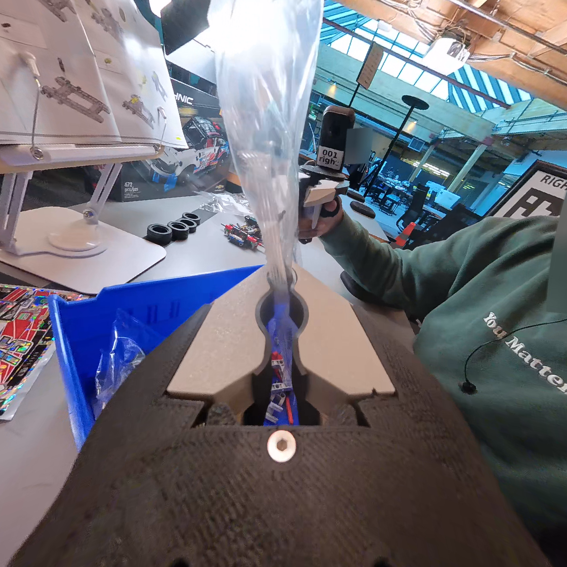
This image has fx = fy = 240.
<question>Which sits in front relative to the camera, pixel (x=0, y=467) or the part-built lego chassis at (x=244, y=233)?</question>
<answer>pixel (x=0, y=467)</answer>
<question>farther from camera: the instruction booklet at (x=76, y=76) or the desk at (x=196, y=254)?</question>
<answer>the desk</answer>
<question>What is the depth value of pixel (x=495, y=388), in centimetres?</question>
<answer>about 32.1 cm</answer>
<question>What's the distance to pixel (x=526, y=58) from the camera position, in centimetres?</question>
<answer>about 374.7 cm</answer>
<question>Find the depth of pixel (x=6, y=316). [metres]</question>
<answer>about 0.256 m</answer>
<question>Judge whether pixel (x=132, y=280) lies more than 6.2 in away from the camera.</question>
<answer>yep</answer>
